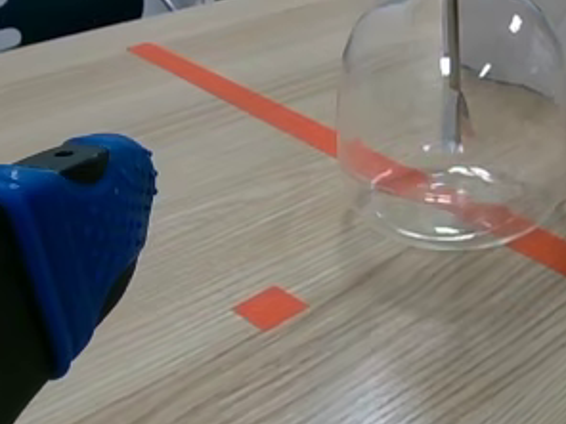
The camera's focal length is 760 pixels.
**Question:** Is it more than 0.1 m from the camera to the surface at (534, 300)?
(A) No (B) Yes
**Answer:** (B) Yes

**Question:** What's farther from the viewpoint: the surface at (366, 256) or the surface at (220, 155)?
(A) the surface at (366, 256) (B) the surface at (220, 155)
**Answer:** (B) the surface at (220, 155)

**Question:** Tell me if the surface at (232, 300) is nearer to the camera than 0.23 m.
(A) No (B) Yes
**Answer:** (A) No

**Question:** What's the depth to the surface at (404, 295)?
(A) 0.51 m (B) 0.30 m
**Answer:** (B) 0.30 m

**Question:** What distance is the surface at (249, 18) from the camera at?
(A) 1.08 m (B) 0.64 m
**Answer:** (B) 0.64 m

**Question:** How much distance separates the camera from the surface at (368, 102)?
(A) 0.29 m (B) 0.20 m
**Answer:** (A) 0.29 m

**Question:** What's the as-the-crow-flies distance from the surface at (220, 155) to the surface at (368, 102)?
(A) 0.07 m (B) 0.03 m (C) 0.15 m (D) 0.02 m
**Answer:** (C) 0.15 m

**Question:** I want to know how far the surface at (404, 295) is from the surface at (232, 300).
(A) 0.07 m (B) 0.03 m (C) 0.15 m
**Answer:** (A) 0.07 m

